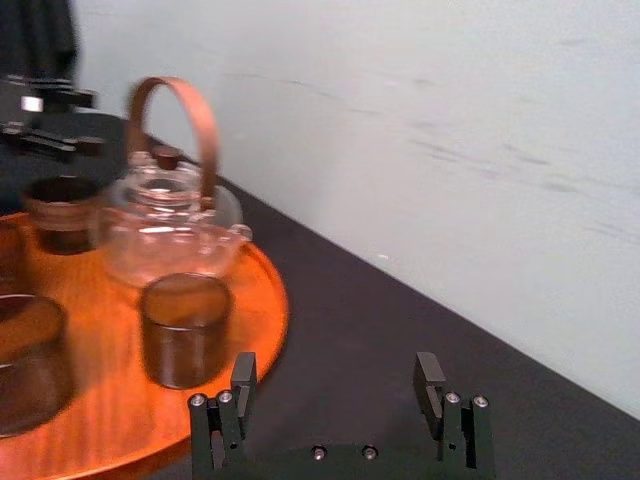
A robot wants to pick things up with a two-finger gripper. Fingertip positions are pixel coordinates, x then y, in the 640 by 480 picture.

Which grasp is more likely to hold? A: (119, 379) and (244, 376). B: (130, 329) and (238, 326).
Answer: B

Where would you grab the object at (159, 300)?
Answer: [[124, 328], [243, 324]]

